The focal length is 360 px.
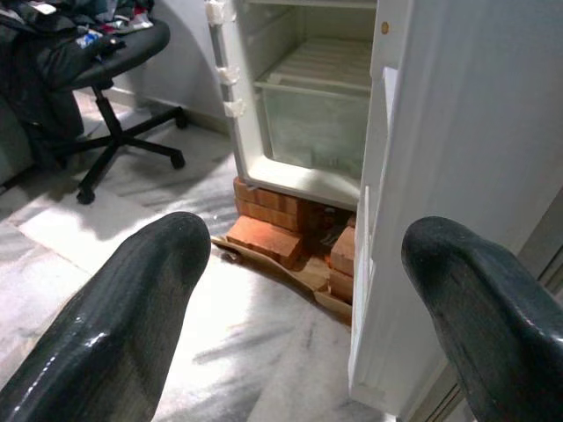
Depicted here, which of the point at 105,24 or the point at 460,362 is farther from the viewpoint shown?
the point at 105,24

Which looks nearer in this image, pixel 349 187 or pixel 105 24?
pixel 349 187

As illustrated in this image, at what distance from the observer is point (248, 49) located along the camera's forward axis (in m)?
0.769

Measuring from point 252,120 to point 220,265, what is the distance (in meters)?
0.411

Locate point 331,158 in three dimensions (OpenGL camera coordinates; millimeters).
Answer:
(112, 127, -876)

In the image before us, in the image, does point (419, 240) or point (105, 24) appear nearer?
point (419, 240)

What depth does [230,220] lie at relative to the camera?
1.126 metres

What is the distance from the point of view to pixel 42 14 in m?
0.914

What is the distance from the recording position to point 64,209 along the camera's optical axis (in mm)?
1231

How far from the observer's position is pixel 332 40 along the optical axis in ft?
2.941

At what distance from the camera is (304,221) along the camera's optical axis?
981 mm

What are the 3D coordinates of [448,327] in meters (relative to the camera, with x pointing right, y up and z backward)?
(0.038, -0.027, -0.083)

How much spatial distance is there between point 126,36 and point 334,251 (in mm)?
893

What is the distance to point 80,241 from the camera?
1118 millimetres

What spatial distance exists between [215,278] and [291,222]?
0.840 ft

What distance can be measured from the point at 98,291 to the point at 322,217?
3.218 ft

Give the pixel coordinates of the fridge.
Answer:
[308, 105]

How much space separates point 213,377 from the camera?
80.0 centimetres
